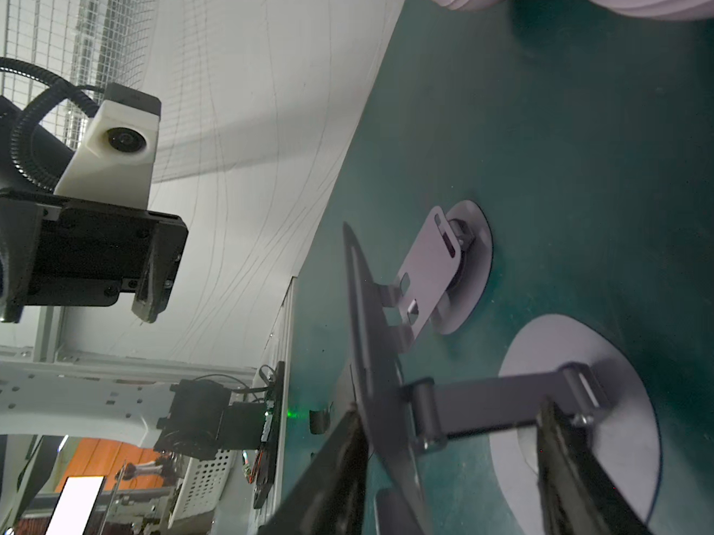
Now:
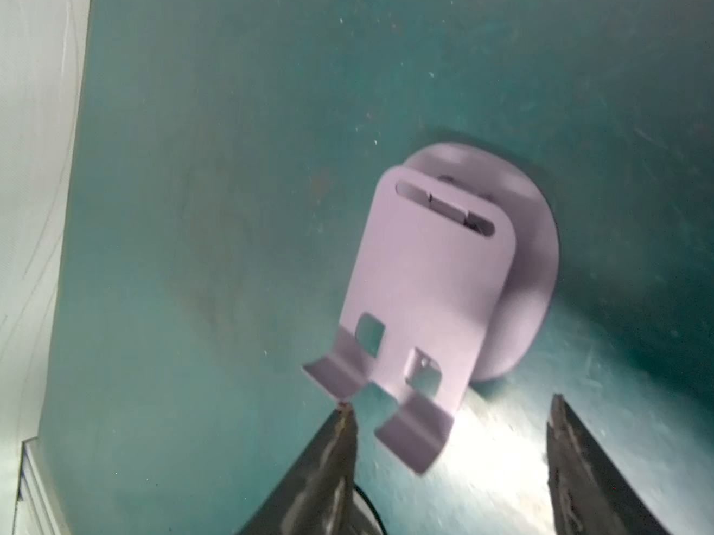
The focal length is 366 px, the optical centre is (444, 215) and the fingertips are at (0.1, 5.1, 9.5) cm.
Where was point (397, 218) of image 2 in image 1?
[430, 233]
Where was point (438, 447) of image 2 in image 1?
[405, 349]
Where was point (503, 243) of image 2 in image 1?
[455, 262]
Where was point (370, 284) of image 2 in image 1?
[412, 260]
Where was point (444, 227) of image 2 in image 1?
[441, 245]
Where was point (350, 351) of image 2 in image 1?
[397, 288]
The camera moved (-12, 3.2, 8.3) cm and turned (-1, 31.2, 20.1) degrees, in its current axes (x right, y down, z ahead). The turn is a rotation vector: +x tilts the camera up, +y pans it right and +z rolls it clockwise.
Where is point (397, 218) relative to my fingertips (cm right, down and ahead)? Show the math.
Match in image 1: (430, 233)
Lens distortion: small
Without the rotation = (430, 233) rotated by (1, -31.2, -20.1) degrees = (216, 274)
Shift in x = 216 - 397 = -181 px
Pixels from centre = 216 - 444 = -228 px
Depth = (focal length · move right - pixels from centre · move ahead) / shift = (366 · (-12) - (-228) · 8.3) / (-181) = (-4392 - (-1892.4)) / (-181) = -2499.6 / (-181) = 13.8 cm
Right of the camera = (x - centre x) · depth / focal length = (397 - 444) · 13.8 / 366 = -1.8 cm
Down from the camera = (y - centre y) · depth / focal length = (218 - 215) · 13.8 / 366 = 0.1 cm
From the fingertips = (right, down, depth) - fingertips = (-1.8, 0.1, 13.8) - (0.1, 5.1, 9.5) = (-1.9, -5.0, 4.3) cm
Would closing now pinch that exact spot? no
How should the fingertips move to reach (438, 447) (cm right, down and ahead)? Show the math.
Match in image 1: (405, 349)
Lens distortion: small
Without the rotation = (405, 349) rotated by (1, -31.2, -20.1) degrees = (237, 413)
Shift in x = 237 - 438 = -201 px
Pixels from centre = 237 - 444 = -207 px
Depth = (focal length · move right - pixels from centre · move ahead) / shift = (366 · (-12) - (-207) · 8.3) / (-201) = (-4392 - (-1718.1)) / (-201) = -2673.9 / (-201) = 13.3 cm
Right of the camera ≈ -0.2 cm
Down from the camera ≈ 7.9 cm
From the fingertips = (right, down, depth) - fingertips = (-0.2, 7.9, 13.3) - (0.1, 5.1, 9.5) = (-0.3, 2.8, 3.8) cm
Would closing now pinch that exact spot? no
